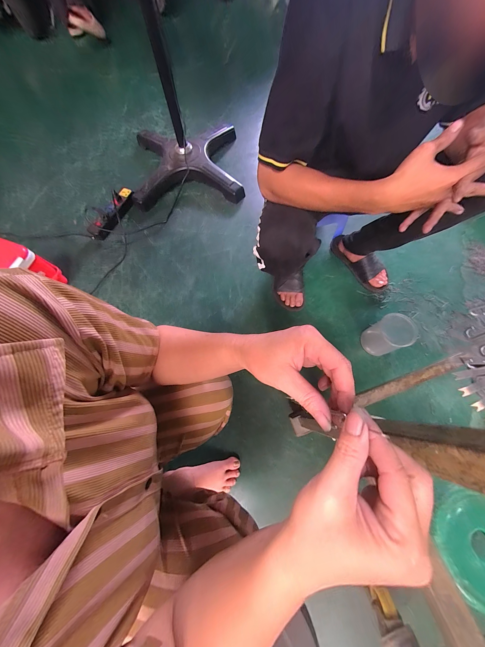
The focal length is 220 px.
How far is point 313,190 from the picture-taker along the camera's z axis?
0.386 meters

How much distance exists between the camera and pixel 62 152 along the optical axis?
107.2 centimetres

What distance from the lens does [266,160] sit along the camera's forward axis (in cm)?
41.0

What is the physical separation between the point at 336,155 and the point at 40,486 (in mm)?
658

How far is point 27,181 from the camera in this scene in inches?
40.72

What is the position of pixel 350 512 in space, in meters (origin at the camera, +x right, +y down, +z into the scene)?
(0.068, 0.119, 0.134)

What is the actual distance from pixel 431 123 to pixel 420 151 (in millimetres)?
235

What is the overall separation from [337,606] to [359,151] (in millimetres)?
1097

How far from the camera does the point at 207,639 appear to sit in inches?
6.94

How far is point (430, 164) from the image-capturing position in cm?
31.2

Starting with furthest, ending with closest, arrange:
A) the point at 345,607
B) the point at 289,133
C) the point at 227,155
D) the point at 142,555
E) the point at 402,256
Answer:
the point at 227,155 → the point at 402,256 → the point at 345,607 → the point at 289,133 → the point at 142,555

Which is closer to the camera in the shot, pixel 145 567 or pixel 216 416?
pixel 145 567

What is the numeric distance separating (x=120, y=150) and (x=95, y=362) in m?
1.369

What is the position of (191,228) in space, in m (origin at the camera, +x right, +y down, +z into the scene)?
(-0.212, -0.396, 0.916)

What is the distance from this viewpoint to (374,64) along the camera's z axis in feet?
1.050

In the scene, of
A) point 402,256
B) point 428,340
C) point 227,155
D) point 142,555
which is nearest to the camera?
point 142,555

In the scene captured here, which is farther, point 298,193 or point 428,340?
point 428,340

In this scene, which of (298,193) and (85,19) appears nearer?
(298,193)

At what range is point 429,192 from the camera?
1.065ft

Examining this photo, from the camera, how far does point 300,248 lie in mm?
407

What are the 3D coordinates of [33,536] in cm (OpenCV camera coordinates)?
(-14.2, 14.5, 14.9)

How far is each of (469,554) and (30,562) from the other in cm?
71.9

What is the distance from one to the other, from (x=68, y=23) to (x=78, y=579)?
234.4 centimetres
